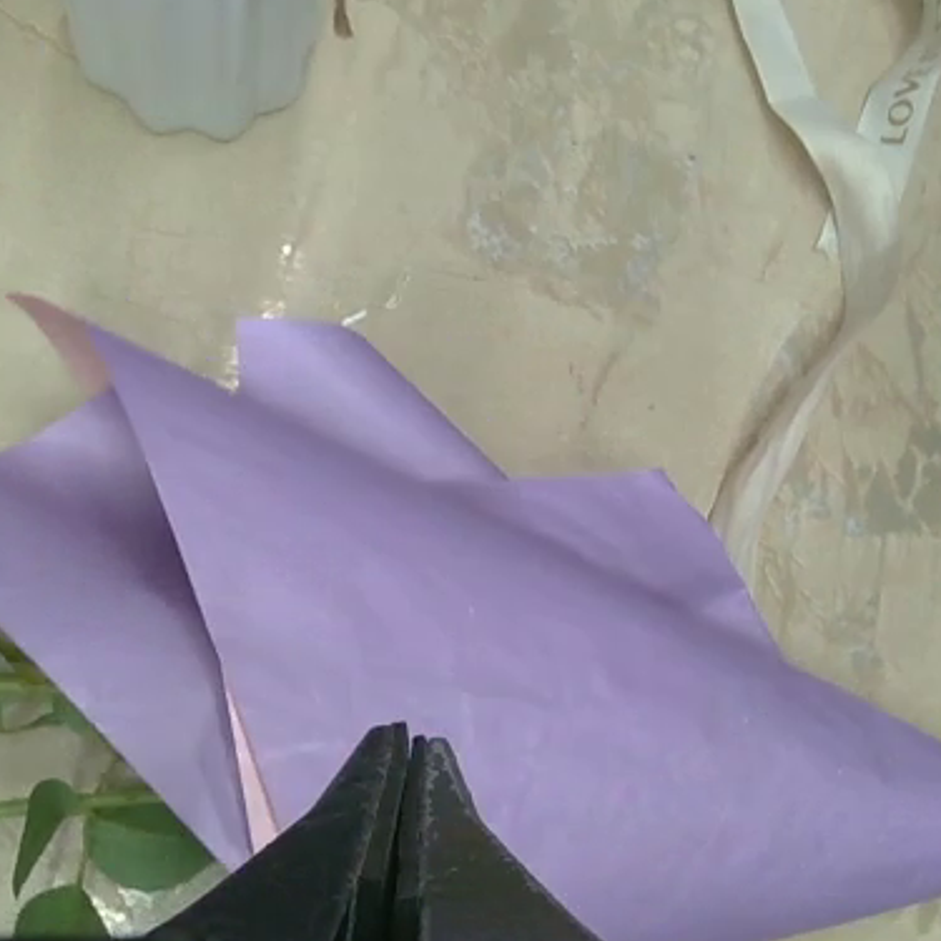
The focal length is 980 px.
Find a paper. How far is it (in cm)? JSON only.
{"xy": [292, 545], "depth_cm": 24.5}
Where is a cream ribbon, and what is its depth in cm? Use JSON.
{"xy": [866, 161], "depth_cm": 37.1}
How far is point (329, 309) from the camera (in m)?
0.332
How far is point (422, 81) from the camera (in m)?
0.348
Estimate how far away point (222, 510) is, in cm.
24.0
